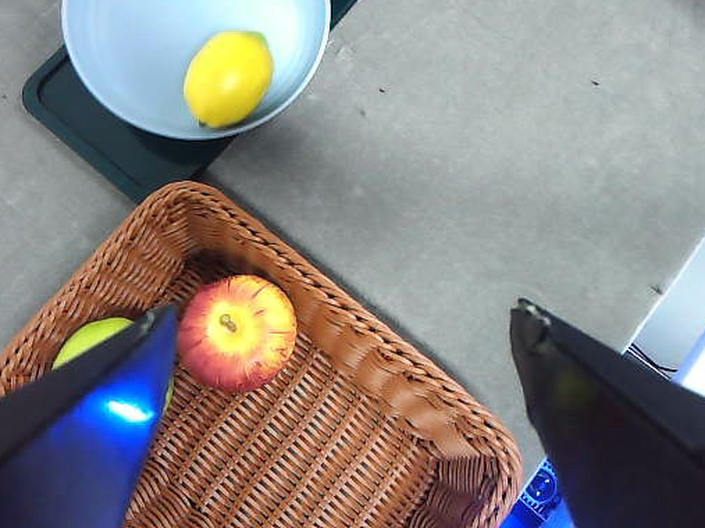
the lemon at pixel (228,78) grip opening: 2.5 in
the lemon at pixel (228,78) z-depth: 17.9 in
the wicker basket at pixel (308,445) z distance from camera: 16.8 in
